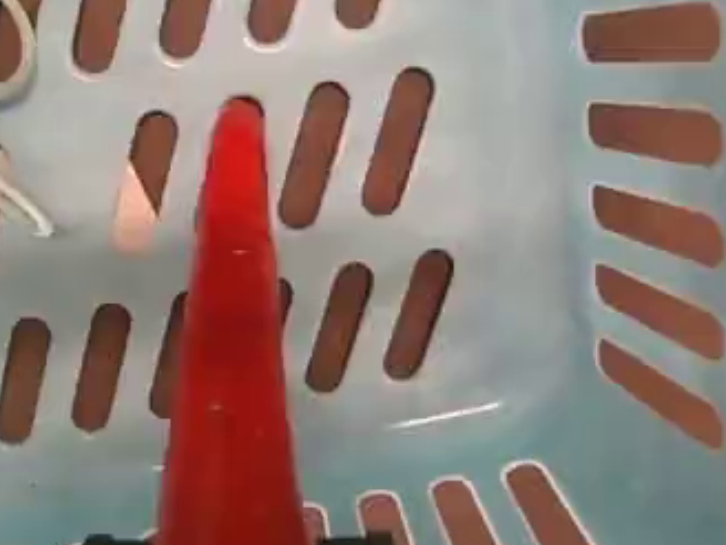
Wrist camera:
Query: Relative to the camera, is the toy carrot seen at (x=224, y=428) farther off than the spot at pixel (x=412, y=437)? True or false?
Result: False
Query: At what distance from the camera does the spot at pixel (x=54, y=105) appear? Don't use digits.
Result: Twenty-one centimetres
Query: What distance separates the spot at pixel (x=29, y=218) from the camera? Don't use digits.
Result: Twenty-two centimetres
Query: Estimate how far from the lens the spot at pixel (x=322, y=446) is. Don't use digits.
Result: Twenty-four centimetres
